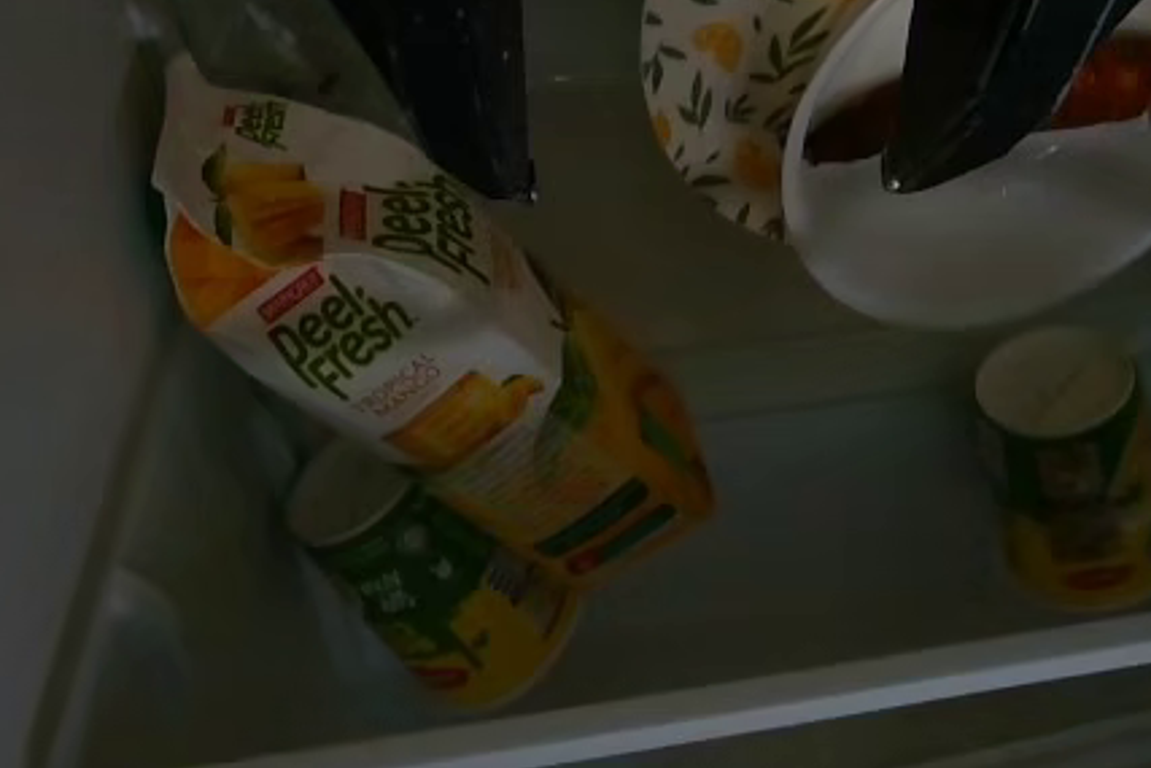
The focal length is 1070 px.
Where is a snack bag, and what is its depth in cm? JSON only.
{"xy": [346, 273], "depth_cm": 21.7}
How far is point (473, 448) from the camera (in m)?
0.241
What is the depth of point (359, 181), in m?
0.229
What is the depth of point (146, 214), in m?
0.210
